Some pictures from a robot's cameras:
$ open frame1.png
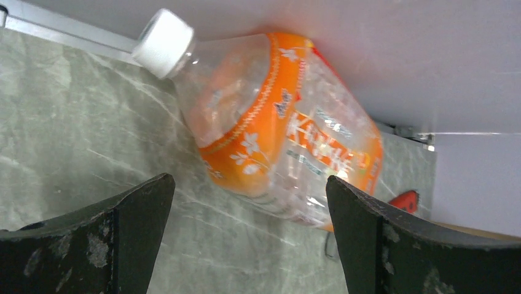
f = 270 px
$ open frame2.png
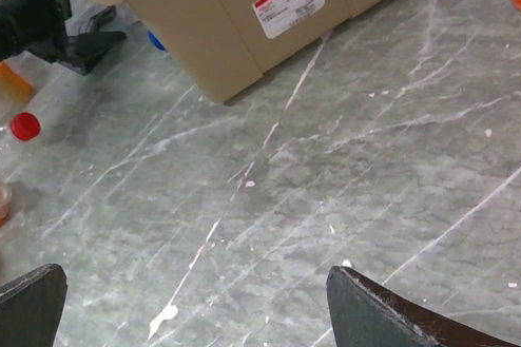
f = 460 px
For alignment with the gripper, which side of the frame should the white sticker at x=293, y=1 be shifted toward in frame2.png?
left
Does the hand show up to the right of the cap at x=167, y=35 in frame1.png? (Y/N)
Y
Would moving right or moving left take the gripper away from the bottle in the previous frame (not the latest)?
left
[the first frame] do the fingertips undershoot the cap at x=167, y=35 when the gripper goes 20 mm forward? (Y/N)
Y
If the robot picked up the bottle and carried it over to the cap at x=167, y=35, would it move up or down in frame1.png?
up
